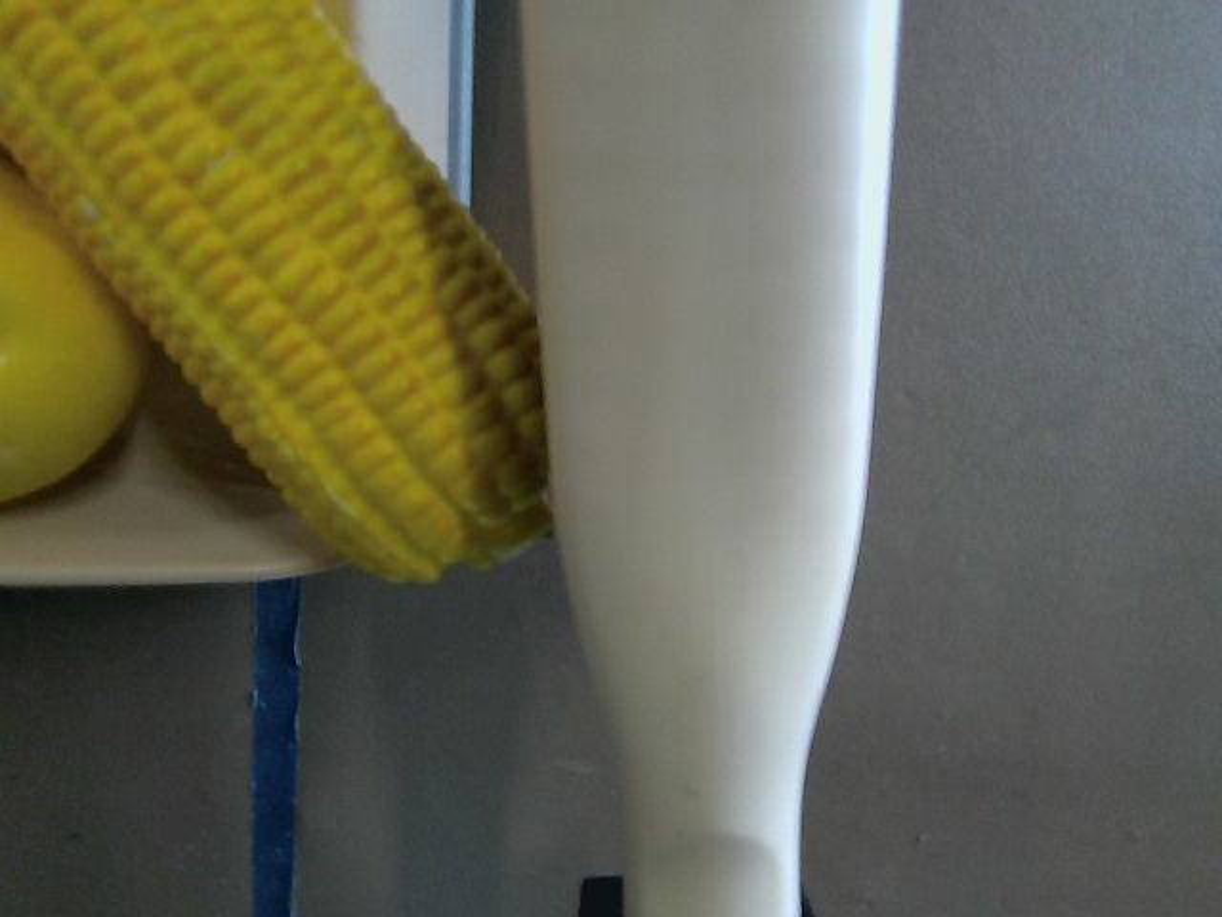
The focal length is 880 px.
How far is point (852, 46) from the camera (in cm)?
9.7
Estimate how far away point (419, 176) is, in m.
0.116
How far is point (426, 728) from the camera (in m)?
0.207
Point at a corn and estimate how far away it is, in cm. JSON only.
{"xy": [287, 287], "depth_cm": 11.0}
